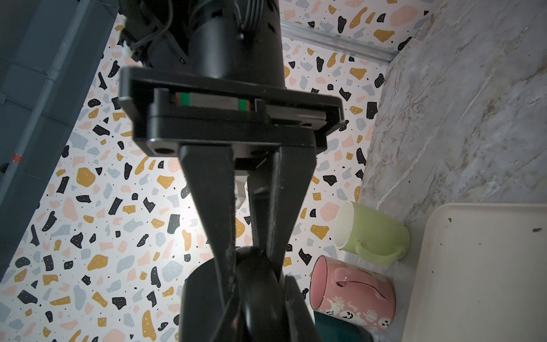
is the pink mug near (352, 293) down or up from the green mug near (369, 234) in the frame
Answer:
down
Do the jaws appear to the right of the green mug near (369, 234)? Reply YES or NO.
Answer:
NO
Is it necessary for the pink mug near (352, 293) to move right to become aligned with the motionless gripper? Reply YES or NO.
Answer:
NO
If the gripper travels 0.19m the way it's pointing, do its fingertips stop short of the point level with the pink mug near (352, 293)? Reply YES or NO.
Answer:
NO
